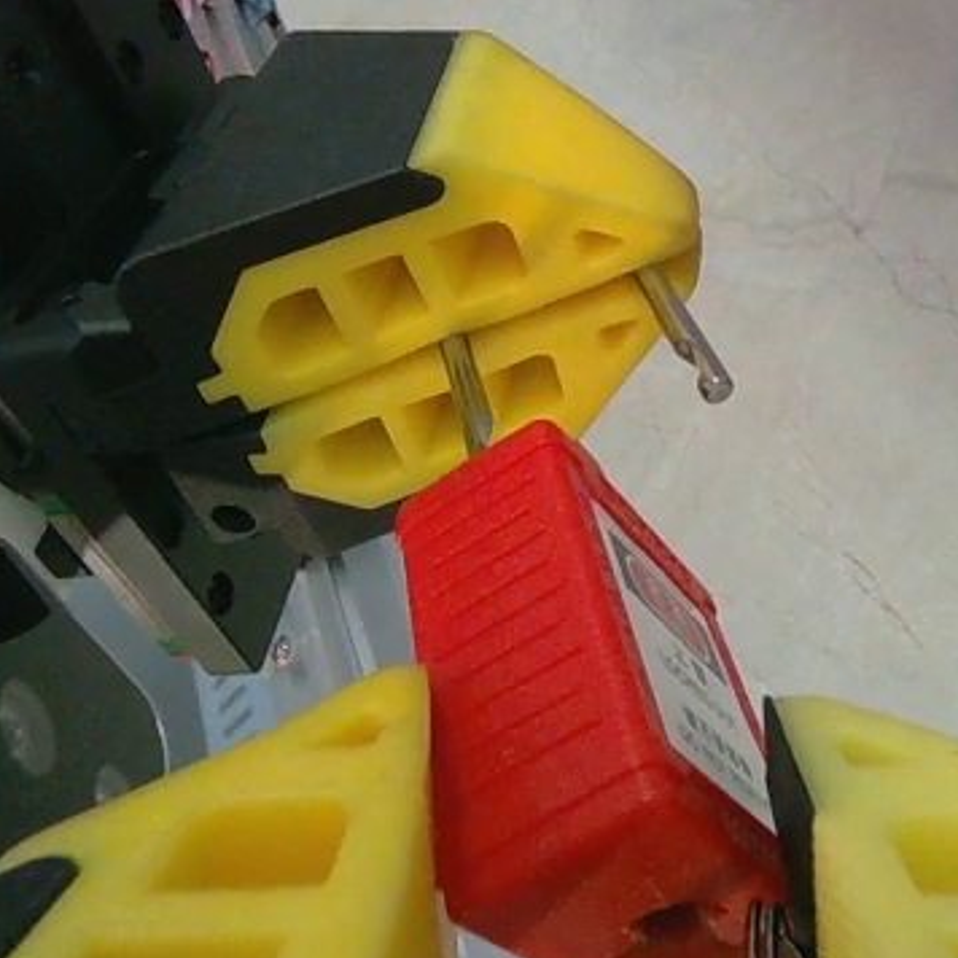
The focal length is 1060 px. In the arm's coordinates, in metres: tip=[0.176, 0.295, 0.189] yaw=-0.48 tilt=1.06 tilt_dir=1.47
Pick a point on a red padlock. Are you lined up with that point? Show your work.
Red padlock: pixel (606, 846)
Spot straight below the gripper: (625, 744)
Gap right in the image ≈ 0.008 m
Gap up in the image ≈ -0.009 m
Image right, in the arm's axes = (cos(yaw), sin(yaw)) = (cos(-0.48), sin(-0.48)) = (0.887, -0.462)
Image up, in the arm's axes = (-sin(yaw), cos(yaw)) = (0.462, 0.887)
Move = gap right · image right + gap up · image up = 0.008 · (0.887, -0.462) + (-0.009) · (0.462, 0.887) = (0.003, -0.012) m
New position = tip + move = (0.176, 0.295) + (0.003, -0.012) = (0.179, 0.283) m
Length of the move = √(0.003² + (-0.012)²) = 0.012 m
Lined up (within 0.02 m)? 0.012 < 0.02, so yes
